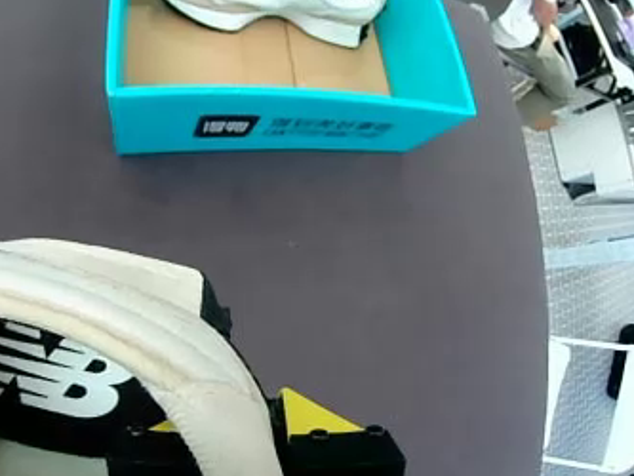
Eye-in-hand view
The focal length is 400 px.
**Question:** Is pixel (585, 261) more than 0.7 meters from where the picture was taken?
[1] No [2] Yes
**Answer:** 2

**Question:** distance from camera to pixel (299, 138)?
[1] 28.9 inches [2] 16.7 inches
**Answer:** 2

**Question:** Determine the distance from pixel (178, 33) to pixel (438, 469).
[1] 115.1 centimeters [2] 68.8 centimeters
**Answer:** 2

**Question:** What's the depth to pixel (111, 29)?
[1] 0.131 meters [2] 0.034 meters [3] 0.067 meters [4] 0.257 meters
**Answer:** 4

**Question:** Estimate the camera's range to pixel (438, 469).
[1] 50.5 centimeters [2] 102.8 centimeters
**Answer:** 1

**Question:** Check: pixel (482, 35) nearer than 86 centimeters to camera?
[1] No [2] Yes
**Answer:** 2

